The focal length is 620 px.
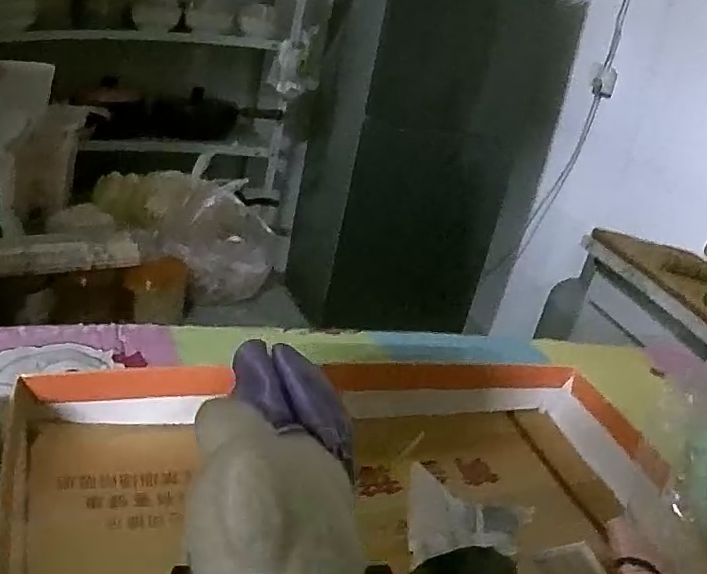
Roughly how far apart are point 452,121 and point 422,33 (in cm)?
31.0

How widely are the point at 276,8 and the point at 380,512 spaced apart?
74.53 inches

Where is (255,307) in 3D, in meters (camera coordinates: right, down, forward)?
(-0.166, 0.034, 1.039)

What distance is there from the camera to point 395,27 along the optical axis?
1.69 metres

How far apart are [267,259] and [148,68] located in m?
1.20

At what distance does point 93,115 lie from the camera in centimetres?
126.5

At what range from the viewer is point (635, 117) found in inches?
68.85

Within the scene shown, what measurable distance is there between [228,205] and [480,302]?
1.56 m

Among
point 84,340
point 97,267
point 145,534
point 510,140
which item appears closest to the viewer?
point 145,534

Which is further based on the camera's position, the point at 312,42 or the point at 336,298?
the point at 336,298

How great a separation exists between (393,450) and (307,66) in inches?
69.73

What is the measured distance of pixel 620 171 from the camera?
1.81 metres

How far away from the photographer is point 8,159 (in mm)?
1075

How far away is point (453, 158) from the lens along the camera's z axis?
1.98m

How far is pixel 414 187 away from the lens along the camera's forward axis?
1.97 meters

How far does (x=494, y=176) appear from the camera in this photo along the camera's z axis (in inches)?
82.12

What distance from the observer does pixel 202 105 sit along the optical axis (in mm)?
1889

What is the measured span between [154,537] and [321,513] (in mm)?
130

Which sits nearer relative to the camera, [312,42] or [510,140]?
[312,42]

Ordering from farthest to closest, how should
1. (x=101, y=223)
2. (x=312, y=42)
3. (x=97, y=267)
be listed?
1. (x=312, y=42)
2. (x=101, y=223)
3. (x=97, y=267)

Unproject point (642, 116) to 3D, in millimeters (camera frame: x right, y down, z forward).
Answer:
(895, -568, 1720)

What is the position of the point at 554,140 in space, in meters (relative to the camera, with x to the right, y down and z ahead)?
(0.720, -0.549, 2.095)

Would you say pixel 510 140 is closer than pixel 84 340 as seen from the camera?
No
